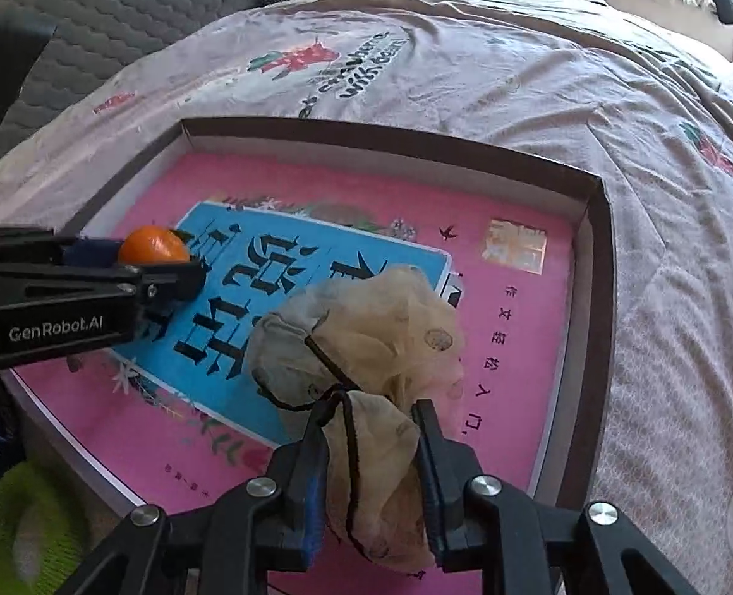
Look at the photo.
The z-distance from the camera to the surface at x=88, y=62 is 21.3 inches.
From the viewpoint of this photo, the surface at x=642, y=293 is 6.4 inches away.
Relative to the camera, the surface at x=265, y=67 sits at a depth of 14.9 inches.
The surface at x=479, y=489 has a depth from the camera of 2.8 inches.
The estimated distance from the surface at x=265, y=67 to the surface at x=88, y=62 is 21.4 inches.
The estimated distance from the surface at x=479, y=489 to the surface at x=109, y=187 is 11.2 inches.
From where the picture was taken, the surface at x=633, y=211 is about 7.7 inches away.
The nearer to the camera, of the surface at x=109, y=187 and the surface at x=575, y=297, is the surface at x=575, y=297.
